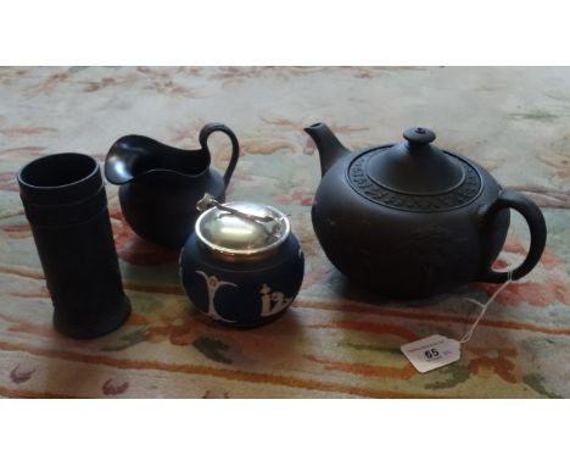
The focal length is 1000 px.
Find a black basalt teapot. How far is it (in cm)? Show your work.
Position in the image: (415, 216)
Edge pixels: (318, 189), (542, 250)
Span in pixels = √((542 - 318)² + (250 - 189)²) = 232 px
Actual span ≈ 19.3 cm
Depth = focal length · actual span / span in pixels = 1000 · 19.3 / 232 = 83.2 cm
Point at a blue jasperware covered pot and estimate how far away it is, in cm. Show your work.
Position in the image: (241, 264)
Edge pixels: (223, 204), (261, 323)
Span in pixels = √((261 - 223)² + (323 - 204)²) = 125 px
Actual span ≈ 10.2 cm
Depth = focal length · actual span / span in pixels = 1000 · 10.2 / 125 = 81.6 cm
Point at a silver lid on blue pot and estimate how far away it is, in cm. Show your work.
Position in the image: (240, 228)
Edge pixels: (196, 223), (289, 233)
Span in pixels = √((289 - 196)² + (233 - 223)²) = 94 px
Actual span ≈ 7.6 cm
Depth = focal length · actual span / span in pixels = 1000 · 7.6 / 94 = 80.9 cm
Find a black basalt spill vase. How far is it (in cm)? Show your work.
Position in the image: (76, 244)
Edge pixels: (54, 154), (98, 334)
Span in pixels = √((98 - 54)² + (334 - 154)²) = 185 px
Actual span ≈ 15.1 cm
Depth = focal length · actual span / span in pixels = 1000 · 15.1 / 185 = 81.6 cm
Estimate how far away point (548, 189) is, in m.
1.06
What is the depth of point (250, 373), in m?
0.81
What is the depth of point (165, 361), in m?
0.83
